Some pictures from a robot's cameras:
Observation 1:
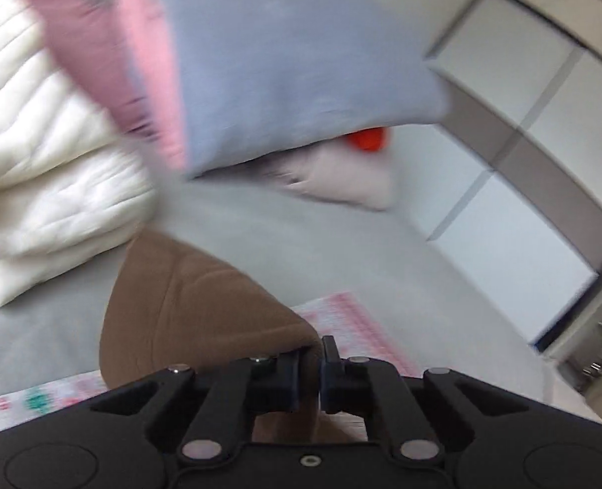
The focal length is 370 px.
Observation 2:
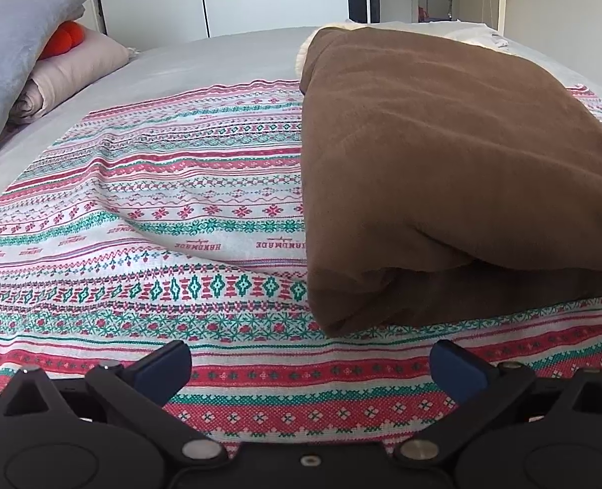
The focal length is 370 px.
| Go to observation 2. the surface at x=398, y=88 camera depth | 27 centimetres |
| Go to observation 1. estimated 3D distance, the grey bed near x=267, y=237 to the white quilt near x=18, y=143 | 41 centimetres |
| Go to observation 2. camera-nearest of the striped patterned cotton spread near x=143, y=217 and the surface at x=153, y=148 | The striped patterned cotton spread near x=143, y=217 |
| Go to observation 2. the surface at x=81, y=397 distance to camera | 8 centimetres |
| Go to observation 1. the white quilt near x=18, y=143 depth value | 24 centimetres |
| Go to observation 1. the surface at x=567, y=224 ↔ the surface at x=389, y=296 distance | 163 centimetres |
